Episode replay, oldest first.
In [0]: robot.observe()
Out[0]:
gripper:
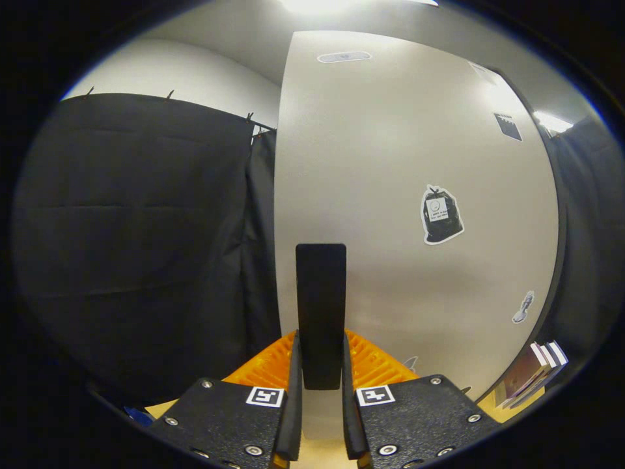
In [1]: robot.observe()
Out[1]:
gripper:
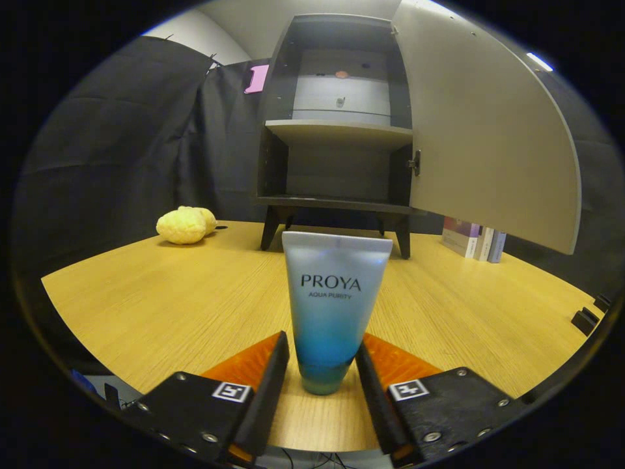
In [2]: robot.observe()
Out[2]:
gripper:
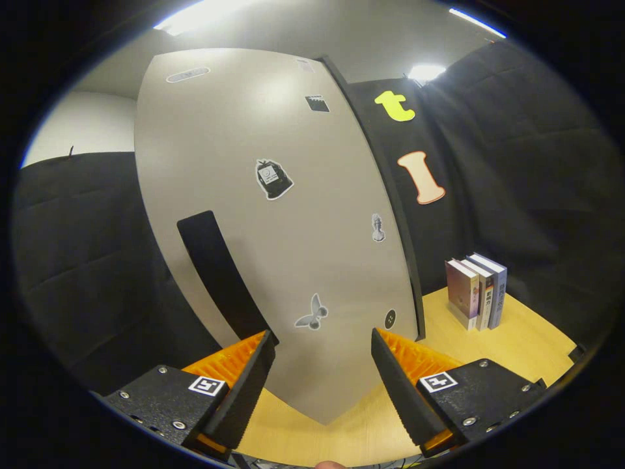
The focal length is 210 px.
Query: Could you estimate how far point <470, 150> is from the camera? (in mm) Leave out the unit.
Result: 739
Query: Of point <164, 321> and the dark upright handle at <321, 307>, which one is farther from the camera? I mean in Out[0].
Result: point <164, 321>
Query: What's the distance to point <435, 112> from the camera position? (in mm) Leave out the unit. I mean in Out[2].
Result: 813
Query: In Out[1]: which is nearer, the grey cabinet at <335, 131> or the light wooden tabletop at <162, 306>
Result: light wooden tabletop
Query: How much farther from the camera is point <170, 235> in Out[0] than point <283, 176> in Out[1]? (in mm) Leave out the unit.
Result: 165
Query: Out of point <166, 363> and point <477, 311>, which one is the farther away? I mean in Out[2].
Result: point <166, 363>
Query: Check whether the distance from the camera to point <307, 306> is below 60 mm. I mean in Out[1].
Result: no
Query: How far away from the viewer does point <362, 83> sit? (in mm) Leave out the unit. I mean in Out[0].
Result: 149
